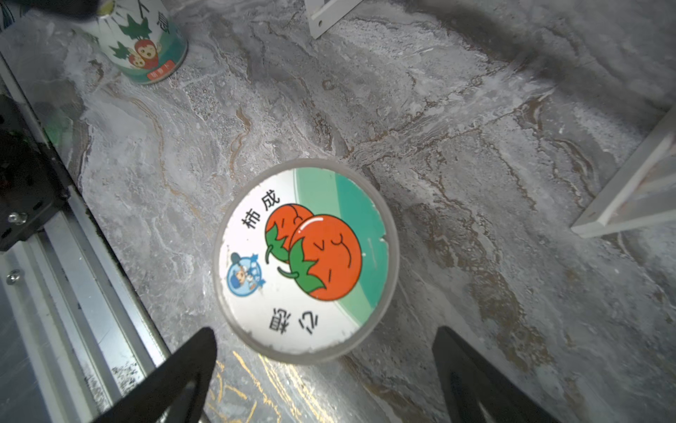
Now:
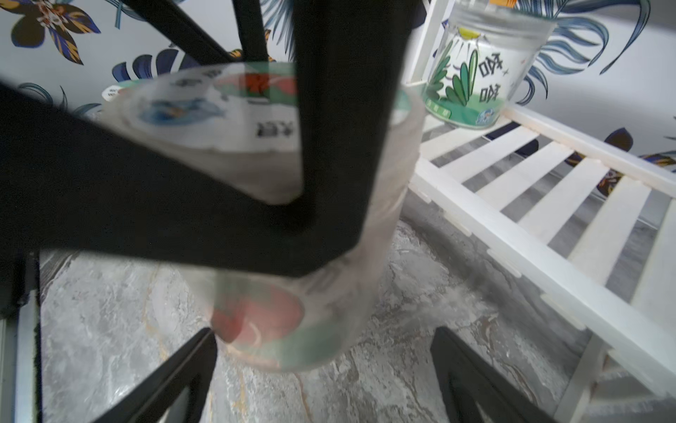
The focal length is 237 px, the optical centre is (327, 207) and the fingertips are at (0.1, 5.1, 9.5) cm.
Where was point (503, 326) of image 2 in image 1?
[559, 101]
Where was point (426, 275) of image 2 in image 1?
[456, 70]
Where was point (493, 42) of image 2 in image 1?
out of view
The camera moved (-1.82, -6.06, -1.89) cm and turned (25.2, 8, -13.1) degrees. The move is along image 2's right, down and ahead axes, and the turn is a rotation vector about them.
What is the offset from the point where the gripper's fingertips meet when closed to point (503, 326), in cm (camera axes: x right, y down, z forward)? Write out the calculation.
Match in image 1: (559, 101)
Lens distortion: small, but non-square pixels can throw off triangulation
Estimated depth ≈ 25.2 cm
Right of the camera ≈ 18.8 cm
Down from the camera ≈ 11.9 cm
From the fingertips = (right, down, depth) - fingertips = (18.8, 11.9, 25.2) - (0.1, 5.1, 9.5) = (18.7, 6.8, 15.7) cm
Between the fingers? no
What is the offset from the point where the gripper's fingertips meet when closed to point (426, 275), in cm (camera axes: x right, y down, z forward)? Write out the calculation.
Match in image 1: (456, 70)
Lens distortion: small, but non-square pixels can throw off triangulation
Estimated depth ≈ 28.2 cm
Right of the camera ≈ 11.8 cm
Down from the camera ≈ 7.6 cm
From the fingertips = (right, down, depth) - fingertips = (11.8, 7.6, 28.2) - (0.1, 5.1, 9.5) = (11.7, 2.5, 18.7) cm
Between the fingers? no
